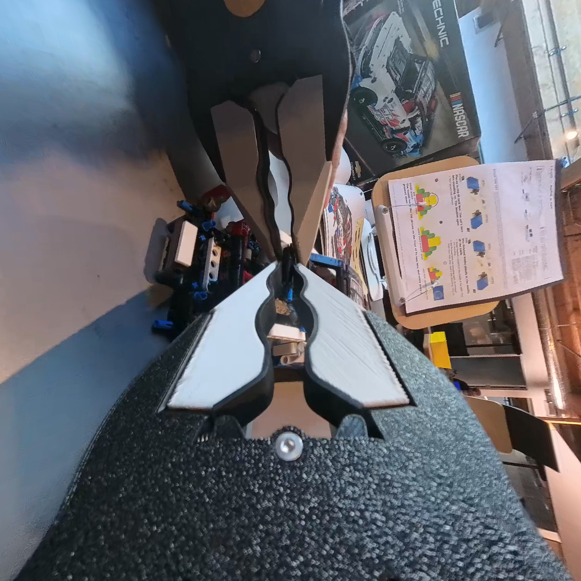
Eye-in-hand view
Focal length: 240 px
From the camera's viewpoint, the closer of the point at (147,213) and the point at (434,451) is the point at (434,451).
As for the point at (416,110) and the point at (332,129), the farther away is the point at (416,110).
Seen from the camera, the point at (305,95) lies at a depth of 12.7 cm.
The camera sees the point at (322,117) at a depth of 12.8 cm.
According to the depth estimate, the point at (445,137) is 50.6 cm from the camera.
